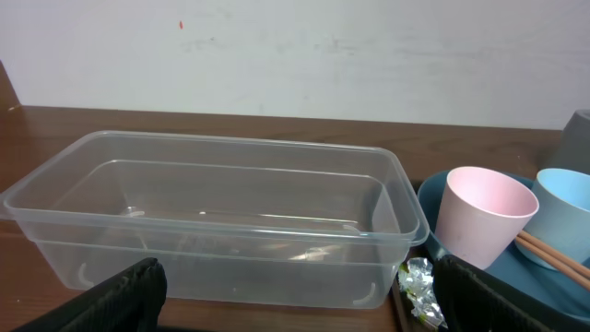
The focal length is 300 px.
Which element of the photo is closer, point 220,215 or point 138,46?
point 220,215

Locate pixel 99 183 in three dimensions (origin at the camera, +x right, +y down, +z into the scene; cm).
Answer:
(-20.7, 1.7, 31.0)

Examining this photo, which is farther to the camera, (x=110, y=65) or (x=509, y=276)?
(x=110, y=65)

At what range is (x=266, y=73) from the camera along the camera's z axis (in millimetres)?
568

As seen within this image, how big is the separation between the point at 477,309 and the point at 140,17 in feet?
2.04

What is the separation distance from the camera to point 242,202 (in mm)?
348

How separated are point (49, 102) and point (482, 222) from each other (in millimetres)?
772

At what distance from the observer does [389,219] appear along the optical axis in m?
0.28

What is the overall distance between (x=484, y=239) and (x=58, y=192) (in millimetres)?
375

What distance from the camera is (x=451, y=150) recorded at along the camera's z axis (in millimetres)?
526

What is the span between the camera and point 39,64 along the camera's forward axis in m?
0.56

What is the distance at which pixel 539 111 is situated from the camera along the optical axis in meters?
0.60

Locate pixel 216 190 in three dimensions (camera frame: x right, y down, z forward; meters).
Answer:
(-0.092, 0.027, 0.341)

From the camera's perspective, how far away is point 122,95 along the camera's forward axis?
1.951 ft

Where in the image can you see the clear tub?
(212, 212)

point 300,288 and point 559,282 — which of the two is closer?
point 300,288

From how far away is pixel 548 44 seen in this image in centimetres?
53.7

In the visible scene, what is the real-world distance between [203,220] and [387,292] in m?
0.21
